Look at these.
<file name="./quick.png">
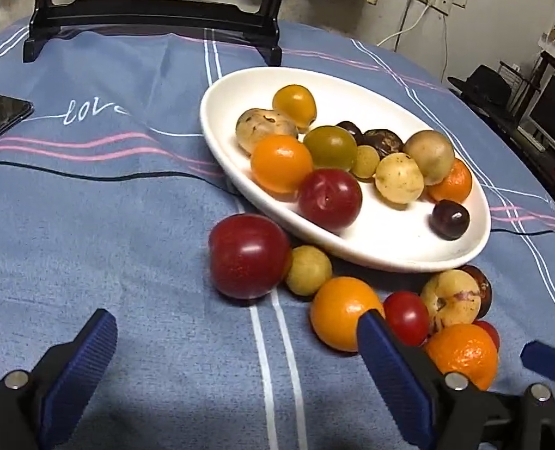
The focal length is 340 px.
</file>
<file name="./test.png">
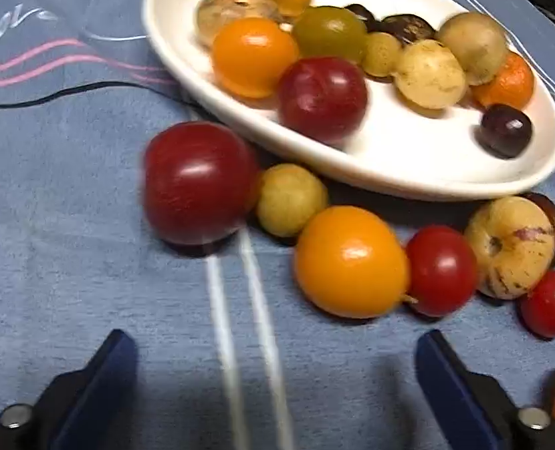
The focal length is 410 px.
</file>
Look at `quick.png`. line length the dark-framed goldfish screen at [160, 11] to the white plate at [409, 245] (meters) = 0.43
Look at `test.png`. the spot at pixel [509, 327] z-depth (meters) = 0.15
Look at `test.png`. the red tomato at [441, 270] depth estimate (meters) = 0.13
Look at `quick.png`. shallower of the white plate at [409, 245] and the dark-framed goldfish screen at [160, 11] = white plate
